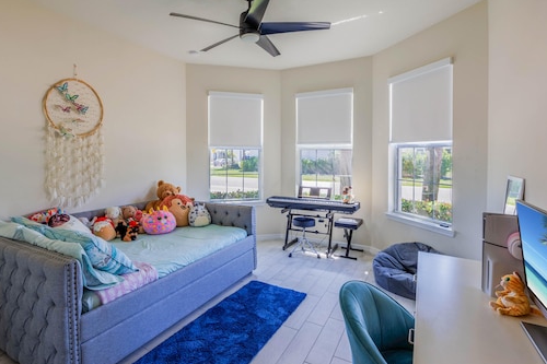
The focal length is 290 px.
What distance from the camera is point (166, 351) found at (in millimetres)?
2042

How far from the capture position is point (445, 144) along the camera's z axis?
346 centimetres

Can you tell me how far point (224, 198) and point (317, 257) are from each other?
172 centimetres

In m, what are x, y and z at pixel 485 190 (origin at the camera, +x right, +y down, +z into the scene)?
(2.06, 0.08, 3.03)

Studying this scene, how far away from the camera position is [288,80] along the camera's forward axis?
4.78m

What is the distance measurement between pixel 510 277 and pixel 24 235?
2888mm

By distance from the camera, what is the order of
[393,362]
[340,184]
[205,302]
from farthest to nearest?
[340,184], [205,302], [393,362]

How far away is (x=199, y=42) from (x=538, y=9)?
3.12m

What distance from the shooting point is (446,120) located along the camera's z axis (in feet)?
11.1

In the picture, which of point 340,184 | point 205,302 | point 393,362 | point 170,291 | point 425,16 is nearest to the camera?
point 393,362

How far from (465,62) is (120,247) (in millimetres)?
3952

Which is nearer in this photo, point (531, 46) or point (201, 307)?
point (531, 46)

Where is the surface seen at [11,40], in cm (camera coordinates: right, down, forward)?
(-237, -128, 234)

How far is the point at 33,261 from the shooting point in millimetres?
1620

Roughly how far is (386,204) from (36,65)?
4.42m

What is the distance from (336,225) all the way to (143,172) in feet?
9.17

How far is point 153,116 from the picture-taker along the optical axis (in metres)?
3.81

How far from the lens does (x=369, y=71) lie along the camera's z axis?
428 cm

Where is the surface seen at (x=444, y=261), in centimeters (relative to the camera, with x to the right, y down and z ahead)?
(109, 52, 198)

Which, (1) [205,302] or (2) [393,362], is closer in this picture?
(2) [393,362]

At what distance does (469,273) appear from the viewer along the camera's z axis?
5.90ft

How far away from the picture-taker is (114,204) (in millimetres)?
3335

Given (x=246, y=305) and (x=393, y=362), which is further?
(x=246, y=305)
